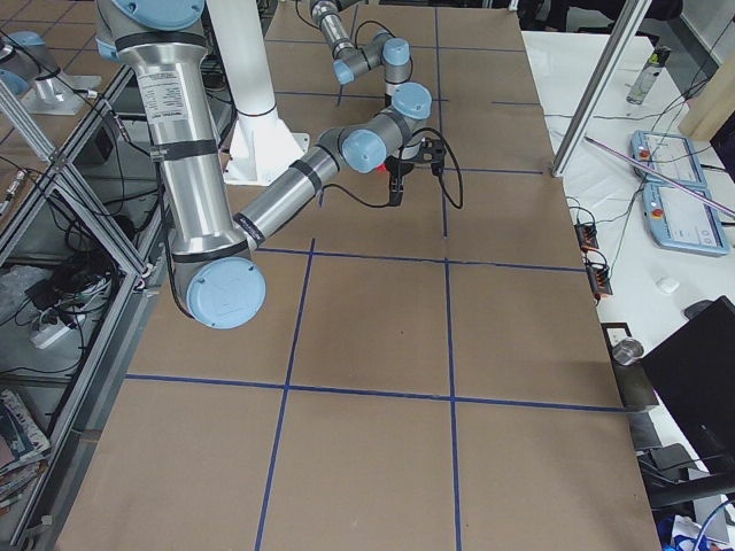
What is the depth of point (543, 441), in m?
0.953
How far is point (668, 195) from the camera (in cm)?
151.0
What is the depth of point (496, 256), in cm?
125.4
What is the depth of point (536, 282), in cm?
120.0
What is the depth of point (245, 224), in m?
0.801
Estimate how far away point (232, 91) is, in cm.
124.1
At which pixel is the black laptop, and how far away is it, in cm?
(693, 374), 85.9 cm
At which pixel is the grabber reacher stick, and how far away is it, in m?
(688, 191), 1.509 m
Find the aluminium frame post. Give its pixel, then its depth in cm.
(610, 69), 111.5 cm
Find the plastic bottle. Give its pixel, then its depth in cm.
(641, 90), 181.2 cm
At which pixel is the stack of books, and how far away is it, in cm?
(24, 450), 153.1 cm
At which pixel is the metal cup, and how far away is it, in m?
(626, 352), 1.086 m
